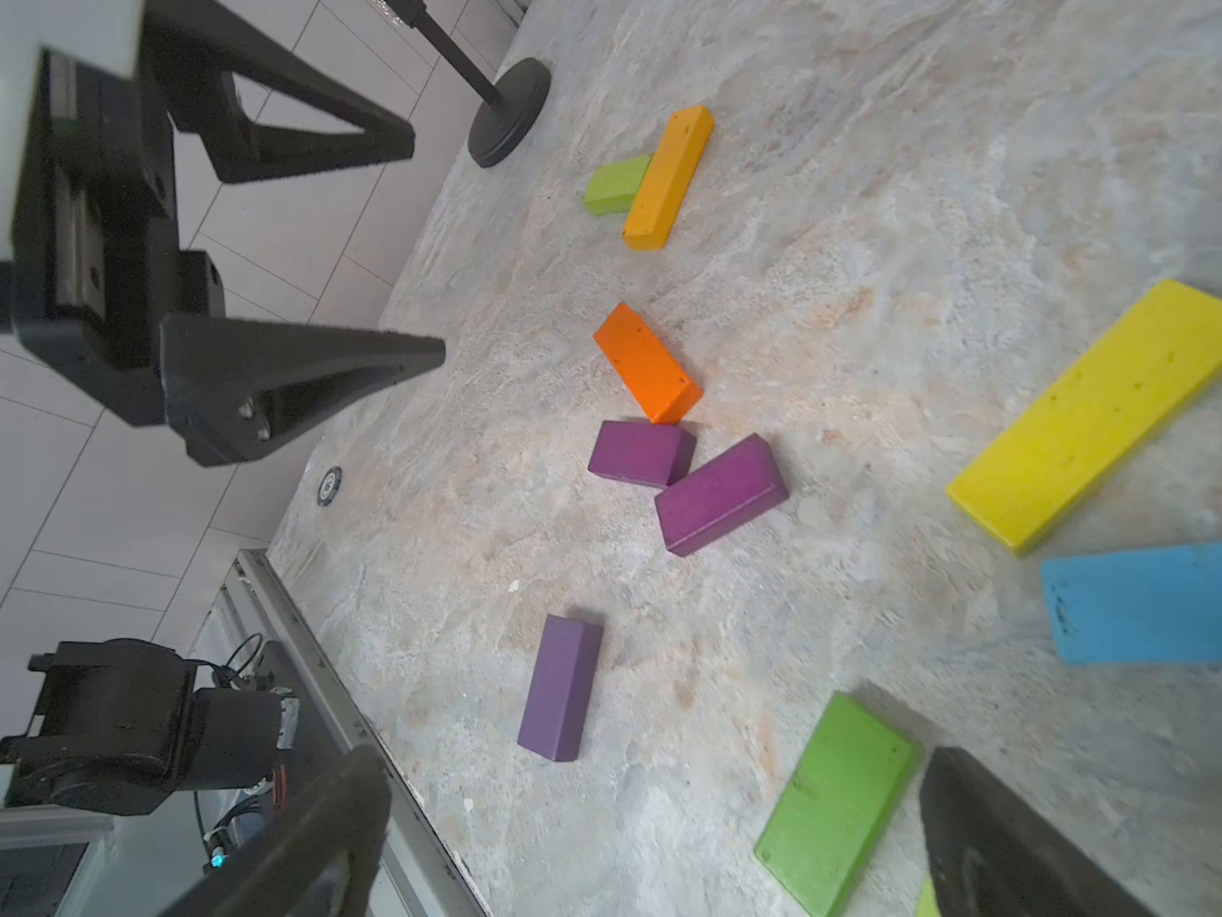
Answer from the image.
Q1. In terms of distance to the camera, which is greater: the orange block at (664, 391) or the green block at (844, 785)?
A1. The orange block is the more distant one.

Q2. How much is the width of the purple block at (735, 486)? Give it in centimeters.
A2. Around 3.2 centimeters across.

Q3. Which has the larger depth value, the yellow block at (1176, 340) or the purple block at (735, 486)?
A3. The purple block is more distant.

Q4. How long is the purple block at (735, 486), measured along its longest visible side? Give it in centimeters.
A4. Approximately 6.2 centimeters.

